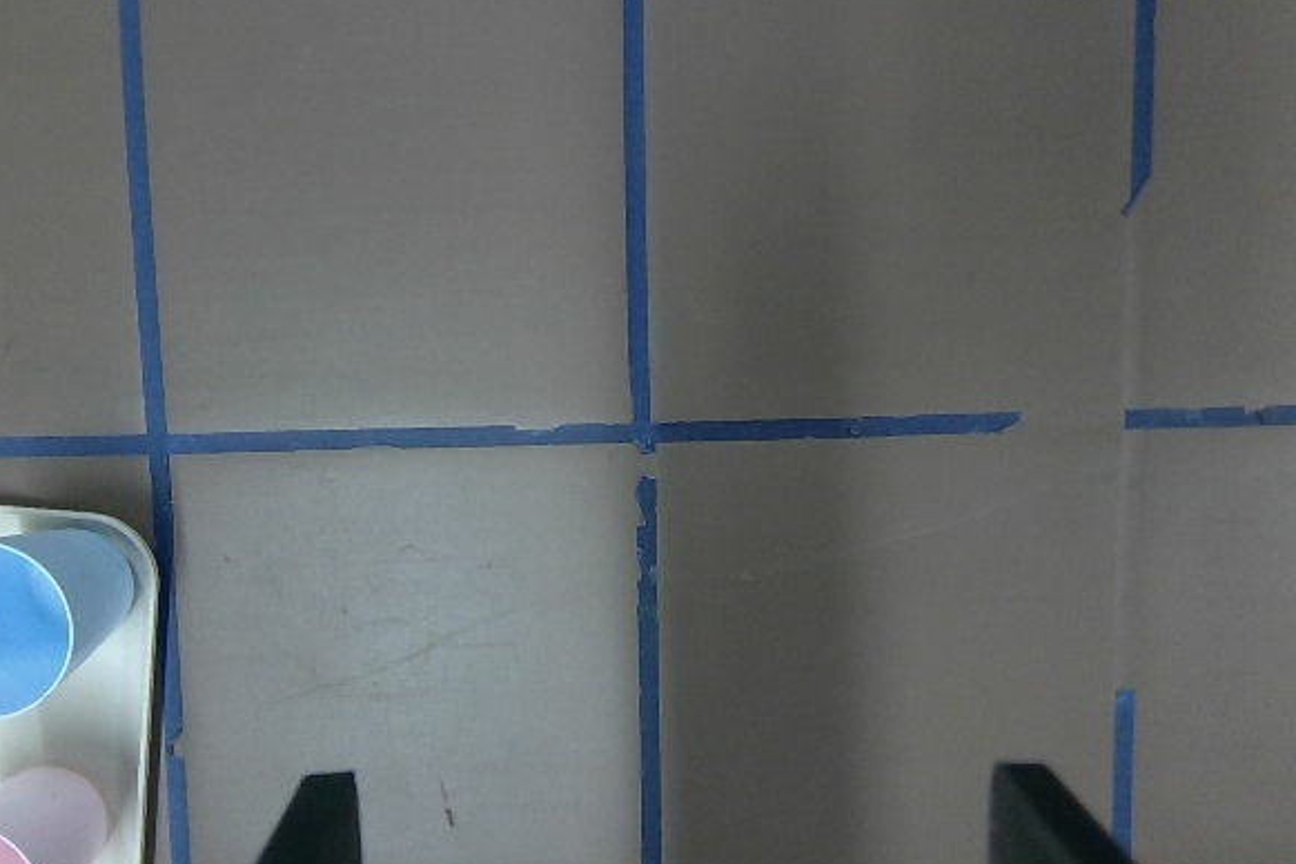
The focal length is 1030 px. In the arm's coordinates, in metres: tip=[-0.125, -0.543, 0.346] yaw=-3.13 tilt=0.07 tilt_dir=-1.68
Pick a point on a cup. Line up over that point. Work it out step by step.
Cup: at (1, 615)
Spot straight below the gripper: (615, 504)
Gap right in the picture: about -0.291 m
Gap up in the picture: about -0.042 m
Picture right, in the arm's axes = (cos(yaw), sin(yaw)) = (cos(-3.13), sin(-3.13)) = (-1.000, -0.012)
Picture up, in the arm's axes = (-sin(yaw), cos(yaw)) = (0.012, -1.000)
Move = gap right * picture right + gap up * picture up = -0.291 * (-1.000, -0.012) + (-0.042) * (0.012, -1.000) = (0.290, 0.045) m
Target = tip + move = (-0.125, -0.543) + (0.290, 0.045) = (0.165, -0.498) m
Distance to move = sqrt(0.290^2 + 0.045^2) = 0.293 m
Lined up to begin with (within 0.02 m)? 0.293 >= 0.02, so no
